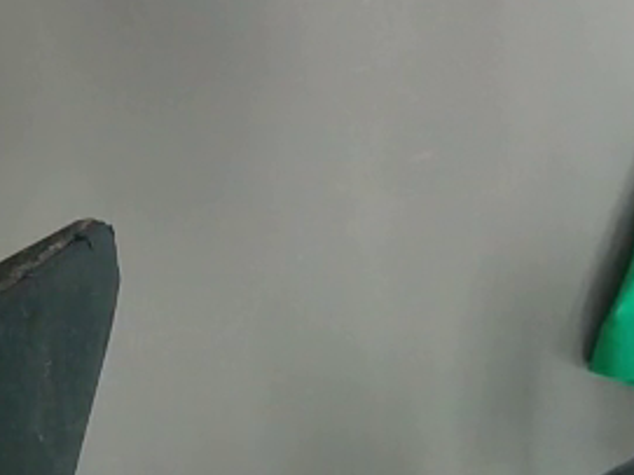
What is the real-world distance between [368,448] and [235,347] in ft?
0.225

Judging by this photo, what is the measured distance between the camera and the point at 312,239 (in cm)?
27.7

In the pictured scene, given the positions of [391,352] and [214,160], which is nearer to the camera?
[214,160]

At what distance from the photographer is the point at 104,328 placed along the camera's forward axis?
149 millimetres

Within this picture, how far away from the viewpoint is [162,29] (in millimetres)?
233

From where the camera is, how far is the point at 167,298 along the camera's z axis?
0.861ft

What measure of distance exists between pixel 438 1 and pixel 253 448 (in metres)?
0.149

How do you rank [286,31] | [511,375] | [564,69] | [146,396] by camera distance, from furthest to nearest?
[511,375] > [564,69] > [146,396] > [286,31]

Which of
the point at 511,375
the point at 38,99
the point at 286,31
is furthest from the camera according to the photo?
the point at 511,375

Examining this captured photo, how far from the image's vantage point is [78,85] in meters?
0.229

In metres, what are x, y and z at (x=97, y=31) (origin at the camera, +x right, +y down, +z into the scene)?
(-0.055, -0.051, 0.226)

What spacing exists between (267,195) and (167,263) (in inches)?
1.33

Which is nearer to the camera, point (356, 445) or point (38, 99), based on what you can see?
point (38, 99)

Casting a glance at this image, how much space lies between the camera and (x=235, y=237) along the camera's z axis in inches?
10.43

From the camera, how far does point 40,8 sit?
21.8 centimetres

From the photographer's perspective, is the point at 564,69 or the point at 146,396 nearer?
the point at 146,396

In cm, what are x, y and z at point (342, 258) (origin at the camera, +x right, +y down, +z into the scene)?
(0.8, 0.6, 28.4)

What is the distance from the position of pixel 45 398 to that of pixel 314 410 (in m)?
0.183

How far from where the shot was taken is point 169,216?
0.832ft

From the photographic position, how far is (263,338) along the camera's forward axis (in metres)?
0.282

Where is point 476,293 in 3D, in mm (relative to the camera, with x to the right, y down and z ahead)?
(55, 19, 314)

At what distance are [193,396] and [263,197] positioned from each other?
0.206ft

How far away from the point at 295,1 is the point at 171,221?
69 millimetres
